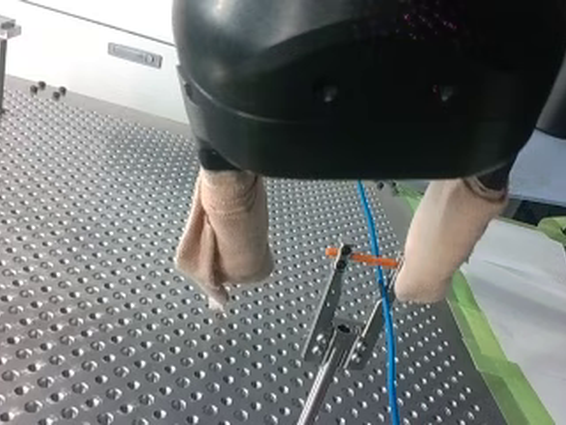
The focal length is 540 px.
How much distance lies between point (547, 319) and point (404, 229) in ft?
0.681

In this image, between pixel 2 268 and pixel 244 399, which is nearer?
pixel 244 399

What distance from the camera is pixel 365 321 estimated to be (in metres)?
0.487

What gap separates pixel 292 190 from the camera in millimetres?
731

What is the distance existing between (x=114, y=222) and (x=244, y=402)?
0.804 feet

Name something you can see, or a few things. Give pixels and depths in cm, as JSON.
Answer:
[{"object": "clip post", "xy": [331, 323], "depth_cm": 24.3}]

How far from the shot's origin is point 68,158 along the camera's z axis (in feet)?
2.034

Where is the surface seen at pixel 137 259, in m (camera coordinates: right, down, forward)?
(-0.127, 0.041, 0.477)

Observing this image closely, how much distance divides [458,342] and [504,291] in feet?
0.605

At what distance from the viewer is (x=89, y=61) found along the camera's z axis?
118.8 centimetres

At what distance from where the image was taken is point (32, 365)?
0.339 metres

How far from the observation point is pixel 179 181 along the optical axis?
653 mm

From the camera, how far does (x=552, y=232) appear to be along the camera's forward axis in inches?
36.94

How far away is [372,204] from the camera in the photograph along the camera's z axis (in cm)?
77.5

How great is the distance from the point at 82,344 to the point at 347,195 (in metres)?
0.482

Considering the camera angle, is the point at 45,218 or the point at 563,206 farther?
the point at 563,206

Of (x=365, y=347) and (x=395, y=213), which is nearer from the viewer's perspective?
(x=365, y=347)

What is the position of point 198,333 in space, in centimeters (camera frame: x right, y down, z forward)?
(-6.3, 9.2, 40.8)
